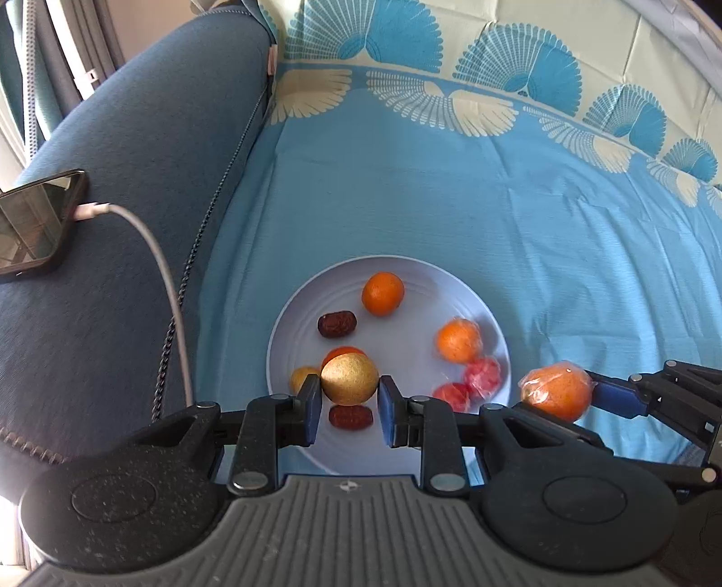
farther from viewpoint the armrest at column 136, row 181 vs the plate at column 456, row 280	plate
estimated depth of the blue sheet at column 474, row 199 (centimeters)	38.8
depth of the tan fruit at column 350, row 378 (centimeters)	14.5
direct distance the plate at column 456, row 280–the armrest at column 136, row 181 (centimeters)	28.3
the spot at pixel column 629, row 270/the spot at pixel column 473, row 351 farther from lens	spot at pixel column 629, row 270
the spot at pixel column 192, row 295 distance to camera (centimeters)	27.4
nearer the camera, the spot at pixel column 455, row 249 or the spot at pixel column 520, row 141	spot at pixel column 455, row 249
